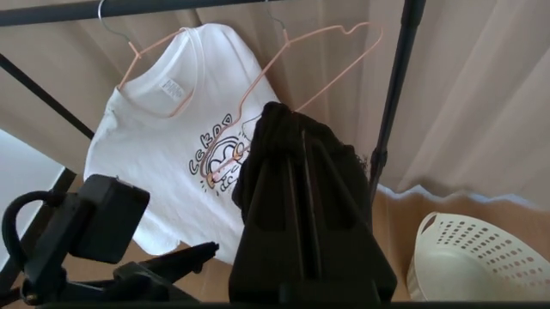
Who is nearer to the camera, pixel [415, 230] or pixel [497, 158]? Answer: Pixel [497, 158].
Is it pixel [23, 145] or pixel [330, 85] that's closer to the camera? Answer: Pixel [330, 85].
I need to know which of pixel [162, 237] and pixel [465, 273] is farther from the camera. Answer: Pixel [465, 273].
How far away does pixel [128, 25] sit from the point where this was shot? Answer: 0.739 metres.
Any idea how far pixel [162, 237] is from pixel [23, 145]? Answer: 1.347 metres.
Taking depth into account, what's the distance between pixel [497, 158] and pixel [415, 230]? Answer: 0.476 metres.
